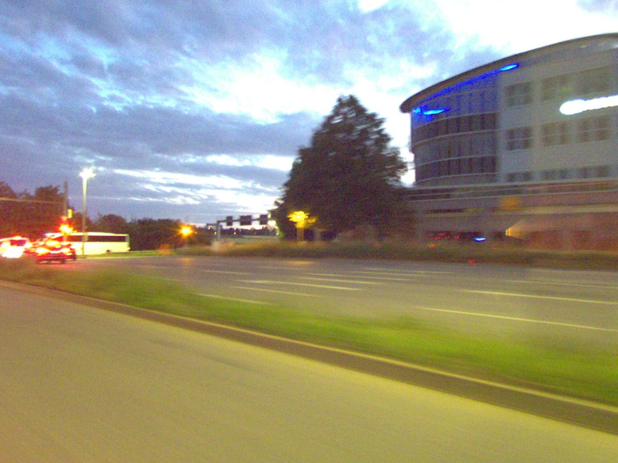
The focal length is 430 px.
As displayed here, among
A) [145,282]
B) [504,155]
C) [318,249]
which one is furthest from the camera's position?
[504,155]

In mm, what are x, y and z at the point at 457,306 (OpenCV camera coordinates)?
(3050, 1484, 8918)

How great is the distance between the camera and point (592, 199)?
2911 cm

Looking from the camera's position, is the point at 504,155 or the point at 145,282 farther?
the point at 504,155

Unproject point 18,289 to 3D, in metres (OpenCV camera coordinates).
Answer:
(-8.08, 1.57, 11.67)

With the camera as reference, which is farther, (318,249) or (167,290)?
(318,249)

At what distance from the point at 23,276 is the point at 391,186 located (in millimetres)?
26602

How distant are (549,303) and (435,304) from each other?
93.5 inches

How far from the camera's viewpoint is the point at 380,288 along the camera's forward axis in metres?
11.8

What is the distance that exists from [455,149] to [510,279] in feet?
93.0

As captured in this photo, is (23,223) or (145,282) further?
(23,223)

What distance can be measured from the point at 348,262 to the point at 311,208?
10.8 m

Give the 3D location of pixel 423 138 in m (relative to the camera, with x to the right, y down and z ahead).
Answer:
(11.17, -8.79, 42.29)

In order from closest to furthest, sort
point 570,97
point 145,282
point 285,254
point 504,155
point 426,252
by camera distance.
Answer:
point 570,97, point 145,282, point 426,252, point 285,254, point 504,155

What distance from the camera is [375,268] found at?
1933 cm

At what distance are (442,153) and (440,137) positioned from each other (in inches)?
144

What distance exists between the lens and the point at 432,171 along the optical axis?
137 ft

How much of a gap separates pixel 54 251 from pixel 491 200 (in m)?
30.6

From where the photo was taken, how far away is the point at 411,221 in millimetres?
31810

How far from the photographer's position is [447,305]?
909 cm

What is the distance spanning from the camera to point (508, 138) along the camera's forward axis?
37390mm

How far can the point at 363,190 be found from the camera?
3402 centimetres

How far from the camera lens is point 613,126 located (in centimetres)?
3290
